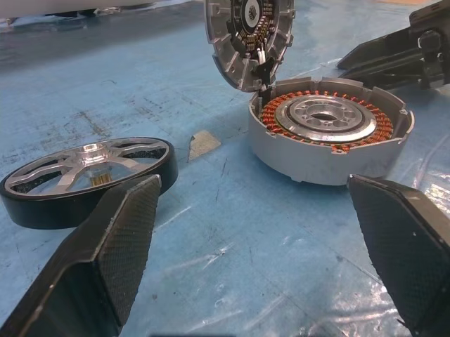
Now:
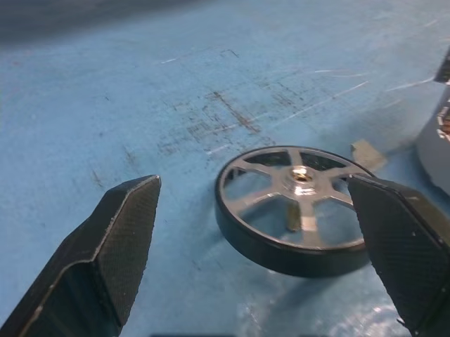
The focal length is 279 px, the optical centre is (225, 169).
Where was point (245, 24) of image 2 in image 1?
[133, 60]
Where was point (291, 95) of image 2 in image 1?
[152, 106]
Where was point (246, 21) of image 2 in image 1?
[135, 58]
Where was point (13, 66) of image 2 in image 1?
out of view
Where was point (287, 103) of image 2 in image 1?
[146, 112]
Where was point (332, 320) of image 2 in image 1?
hidden
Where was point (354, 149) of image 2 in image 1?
[193, 138]
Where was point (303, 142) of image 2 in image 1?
hidden
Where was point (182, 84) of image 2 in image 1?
[53, 109]
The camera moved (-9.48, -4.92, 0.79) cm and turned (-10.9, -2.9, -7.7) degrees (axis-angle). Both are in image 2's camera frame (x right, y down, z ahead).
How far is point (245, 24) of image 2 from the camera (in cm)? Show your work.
Same point in image 1: (133, 60)
Lens distortion: small
Corrected for the turn = (133, 60) rotated by (10.9, 2.9, 7.7) degrees = (160, -17)
Parallax in x = 160 - 245 = -85 px
Pixels from centre = 160 - 225 = -65 px
Depth = (focal length * move right - pixels from centre * move ahead) / parallax = (279 * (-9.48) - (-65) * 0.79) / (-85) = (-2644.92 - (-51.35)) / (-85) = -2593.57 / (-85) = 30.5 cm
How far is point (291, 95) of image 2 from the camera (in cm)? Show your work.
Same point in image 1: (152, 106)
Lens distortion: small
Corrected for the turn = (152, 106) rotated by (10.9, 2.9, 7.7) degrees = (176, 39)
Parallax in x = 176 - 291 = -115 px
Pixels from centre = 176 - 225 = -49 px
Depth = (focal length * move right - pixels from centre * move ahead) / parallax = (279 * (-9.48) - (-49) * 0.79) / (-115) = (-2644.92 - (-38.71)) / (-115) = -2606.21 / (-115) = 22.7 cm
